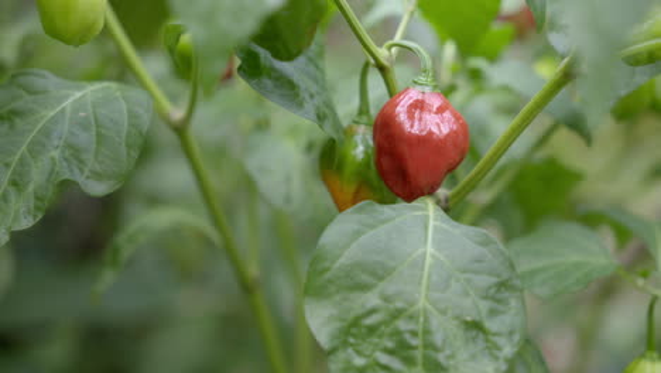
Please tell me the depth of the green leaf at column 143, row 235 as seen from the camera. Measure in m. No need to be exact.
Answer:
about 0.56 m
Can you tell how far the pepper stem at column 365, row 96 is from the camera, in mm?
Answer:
about 398 mm
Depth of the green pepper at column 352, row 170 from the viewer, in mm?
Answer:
about 395 mm
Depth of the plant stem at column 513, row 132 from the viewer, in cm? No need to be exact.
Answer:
about 38 cm
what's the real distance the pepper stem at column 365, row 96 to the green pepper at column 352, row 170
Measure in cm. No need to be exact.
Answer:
about 3 cm
